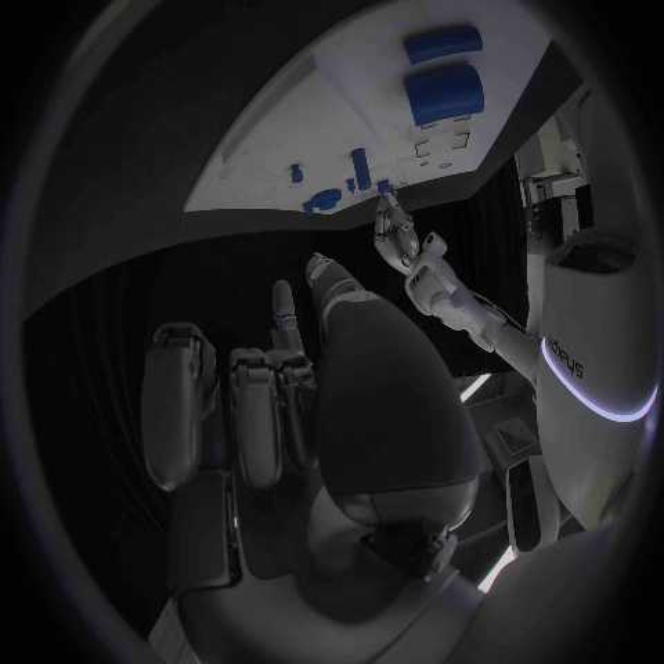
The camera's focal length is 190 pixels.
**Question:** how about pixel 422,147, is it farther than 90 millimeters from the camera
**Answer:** Yes.

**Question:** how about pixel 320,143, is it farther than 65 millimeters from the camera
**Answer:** Yes.

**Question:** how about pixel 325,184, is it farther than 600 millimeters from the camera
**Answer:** No.

